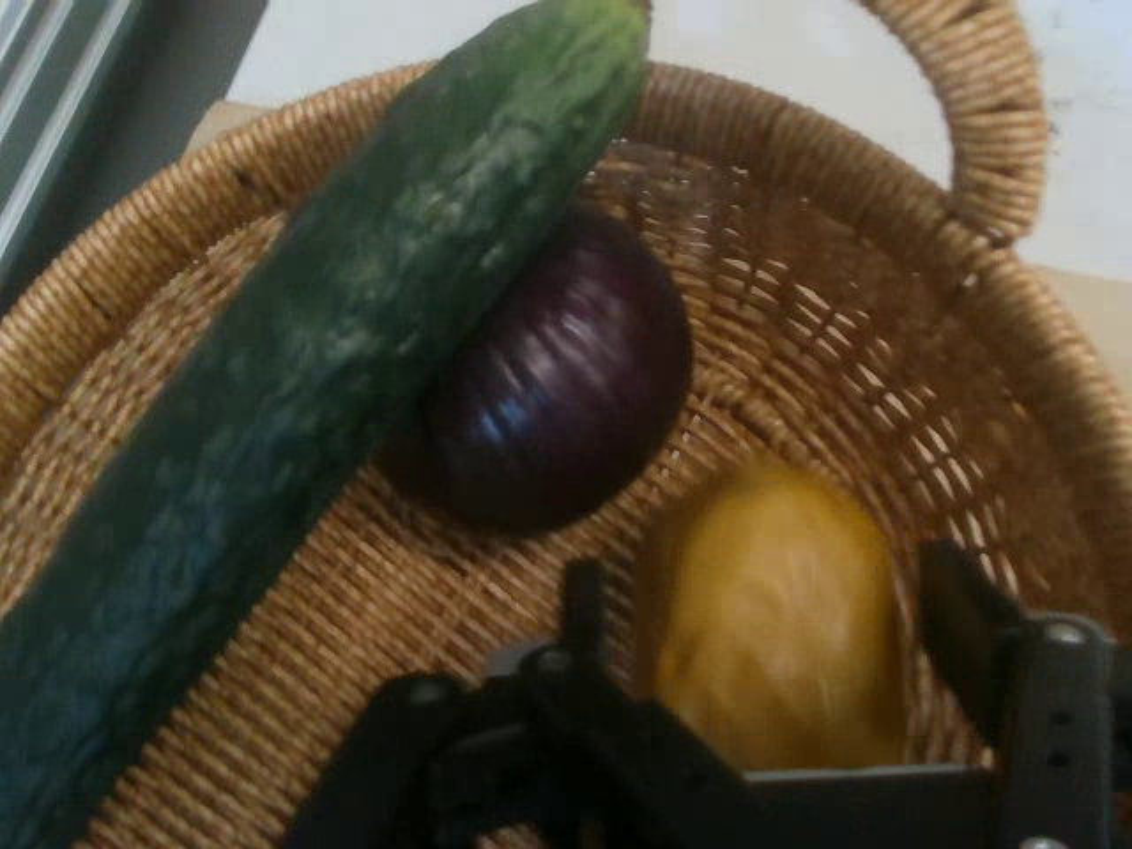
Question: Could you tell me how long the dark purple round vegetable located at [556, 398] is in the real world? Answer in a sentence.
Answer: The overall length of the dark purple round vegetable located at [556, 398] works out to 7.4 cm.

Question: Estimate, in the real 3D scene, the distance from the long green cucumber located at [303, 405] to the dark purple round vegetable located at [556, 398]. Answer in a sentence.
Answer: The Euclidean distance from the long green cucumber located at [303, 405] to the dark purple round vegetable located at [556, 398] measures 5.5 cm.

Question: What is the distance between the camera and the dark purple round vegetable located at [556, 398]? Answer in a sentence.
Answer: In this image, the depth of the dark purple round vegetable located at [556, 398] is roughly 22.6 cm.

Question: Work out whether the wicker basket located at [832, 338] or the yellow fruit located at [779, 611] is the more distant one. Answer in a sentence.
Answer: Of the wicker basket located at [832, 338] and the yellow fruit located at [779, 611], the more distant from the viewpoint is the wicker basket.

